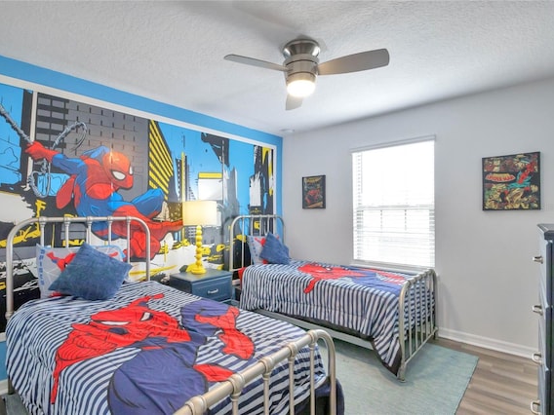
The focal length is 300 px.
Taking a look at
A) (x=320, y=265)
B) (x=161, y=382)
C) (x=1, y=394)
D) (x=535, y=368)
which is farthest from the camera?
(x=320, y=265)

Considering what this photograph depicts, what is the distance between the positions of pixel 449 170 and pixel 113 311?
339cm

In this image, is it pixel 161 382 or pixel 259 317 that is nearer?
pixel 161 382

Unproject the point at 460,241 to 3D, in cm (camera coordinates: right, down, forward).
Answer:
(191, 35, 320)

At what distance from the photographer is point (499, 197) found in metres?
2.97

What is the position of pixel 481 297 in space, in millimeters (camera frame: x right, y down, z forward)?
(2035, 902, 3075)

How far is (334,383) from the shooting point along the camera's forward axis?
1.37 metres

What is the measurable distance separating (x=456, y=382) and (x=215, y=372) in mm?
2117

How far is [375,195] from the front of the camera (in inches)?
151

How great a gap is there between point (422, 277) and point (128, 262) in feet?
9.14

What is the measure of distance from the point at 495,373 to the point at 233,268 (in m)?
2.83

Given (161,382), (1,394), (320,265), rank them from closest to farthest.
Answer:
1. (161,382)
2. (1,394)
3. (320,265)

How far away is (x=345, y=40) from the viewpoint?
81.9 inches

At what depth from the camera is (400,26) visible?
195 cm

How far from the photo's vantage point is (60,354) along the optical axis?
135 centimetres

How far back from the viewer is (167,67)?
242 centimetres

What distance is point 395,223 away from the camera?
3.68 meters

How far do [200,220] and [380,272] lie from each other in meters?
2.09

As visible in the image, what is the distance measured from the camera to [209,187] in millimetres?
3646

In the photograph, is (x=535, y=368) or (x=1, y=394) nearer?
(x=1, y=394)

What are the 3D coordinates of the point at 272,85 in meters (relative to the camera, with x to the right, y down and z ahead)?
(-0.05, -1.15, 2.81)

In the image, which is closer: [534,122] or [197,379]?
[197,379]

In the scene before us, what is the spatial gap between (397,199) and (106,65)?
130 inches
